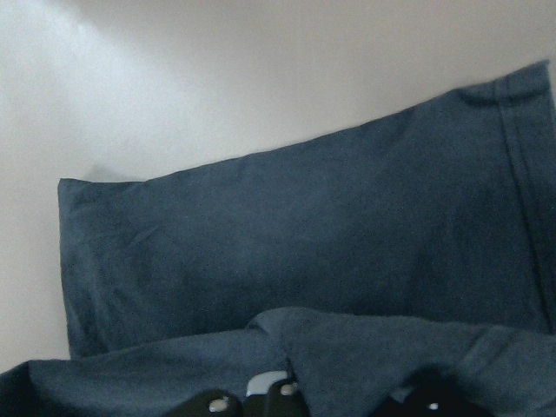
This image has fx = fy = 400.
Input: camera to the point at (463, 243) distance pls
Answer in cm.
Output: 21.7 centimeters
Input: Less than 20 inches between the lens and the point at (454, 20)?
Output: yes
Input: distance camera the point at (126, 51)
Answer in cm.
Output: 31.1 centimeters
